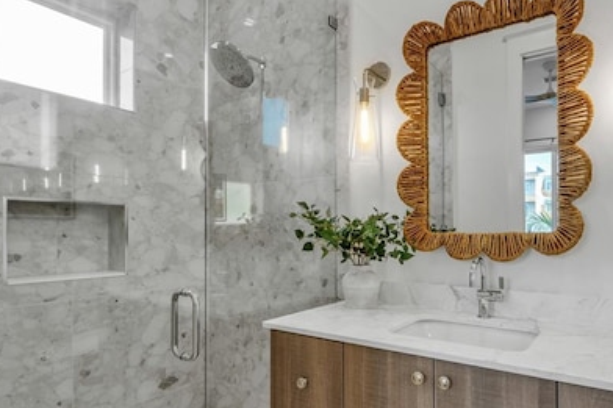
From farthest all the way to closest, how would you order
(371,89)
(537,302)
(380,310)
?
(371,89) > (380,310) > (537,302)

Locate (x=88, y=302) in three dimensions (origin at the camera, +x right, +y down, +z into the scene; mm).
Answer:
(-906, 439, 1890)

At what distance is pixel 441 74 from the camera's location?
165 centimetres

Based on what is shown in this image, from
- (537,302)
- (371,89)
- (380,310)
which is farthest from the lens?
(371,89)

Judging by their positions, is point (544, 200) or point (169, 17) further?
point (169, 17)

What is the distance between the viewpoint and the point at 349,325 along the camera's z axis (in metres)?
1.32

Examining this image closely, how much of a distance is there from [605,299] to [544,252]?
0.25 m

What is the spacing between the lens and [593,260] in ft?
3.97

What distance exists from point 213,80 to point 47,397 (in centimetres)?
143

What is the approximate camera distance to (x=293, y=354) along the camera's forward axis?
4.44ft

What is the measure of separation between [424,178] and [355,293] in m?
0.56

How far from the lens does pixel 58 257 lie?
1855 mm

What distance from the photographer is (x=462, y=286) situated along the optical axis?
1496 mm

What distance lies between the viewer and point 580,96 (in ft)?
4.15

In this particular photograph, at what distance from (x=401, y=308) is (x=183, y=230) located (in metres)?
1.04

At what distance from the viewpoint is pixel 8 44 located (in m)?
1.78

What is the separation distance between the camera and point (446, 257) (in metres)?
1.58

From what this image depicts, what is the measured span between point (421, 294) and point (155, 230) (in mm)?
1263

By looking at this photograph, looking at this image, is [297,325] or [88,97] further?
[88,97]

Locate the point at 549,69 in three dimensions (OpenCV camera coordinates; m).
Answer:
(0.88, -0.48, 1.36)

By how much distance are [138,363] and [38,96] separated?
118 centimetres

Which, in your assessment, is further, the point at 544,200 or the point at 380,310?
the point at 380,310

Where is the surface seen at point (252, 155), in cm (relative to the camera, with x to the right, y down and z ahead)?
(-20, -19, 177)
